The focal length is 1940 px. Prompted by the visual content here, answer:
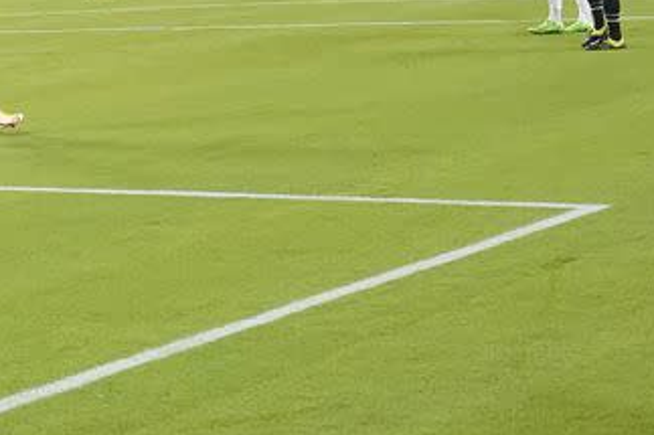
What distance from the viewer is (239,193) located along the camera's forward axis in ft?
42.6

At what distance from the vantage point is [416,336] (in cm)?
880

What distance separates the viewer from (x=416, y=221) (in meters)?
11.6

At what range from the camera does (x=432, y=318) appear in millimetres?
9153

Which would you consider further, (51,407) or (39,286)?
(39,286)

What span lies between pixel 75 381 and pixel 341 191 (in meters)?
4.60

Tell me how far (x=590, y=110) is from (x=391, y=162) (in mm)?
2629

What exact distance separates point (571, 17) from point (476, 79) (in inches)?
241

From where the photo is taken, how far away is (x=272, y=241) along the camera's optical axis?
11235 millimetres

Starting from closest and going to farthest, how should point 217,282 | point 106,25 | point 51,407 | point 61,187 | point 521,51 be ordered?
point 51,407, point 217,282, point 61,187, point 521,51, point 106,25

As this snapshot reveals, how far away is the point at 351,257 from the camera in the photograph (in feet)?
34.8

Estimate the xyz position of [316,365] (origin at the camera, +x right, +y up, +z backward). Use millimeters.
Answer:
(-43, -638, -8416)

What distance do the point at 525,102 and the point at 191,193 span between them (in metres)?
4.30

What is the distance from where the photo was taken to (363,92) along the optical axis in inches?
697

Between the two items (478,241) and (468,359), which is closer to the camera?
(468,359)

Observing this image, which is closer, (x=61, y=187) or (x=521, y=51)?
(x=61, y=187)

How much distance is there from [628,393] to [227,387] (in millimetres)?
1678

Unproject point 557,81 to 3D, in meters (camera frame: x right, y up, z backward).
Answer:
(2.09, 1.23, -17.52)

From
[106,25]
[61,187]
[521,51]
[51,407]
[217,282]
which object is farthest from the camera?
[106,25]

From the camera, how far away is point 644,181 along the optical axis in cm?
1245

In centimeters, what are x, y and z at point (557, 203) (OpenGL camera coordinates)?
(142, 9, -1189)

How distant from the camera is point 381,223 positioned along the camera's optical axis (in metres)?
11.6

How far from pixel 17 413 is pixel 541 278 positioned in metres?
3.08
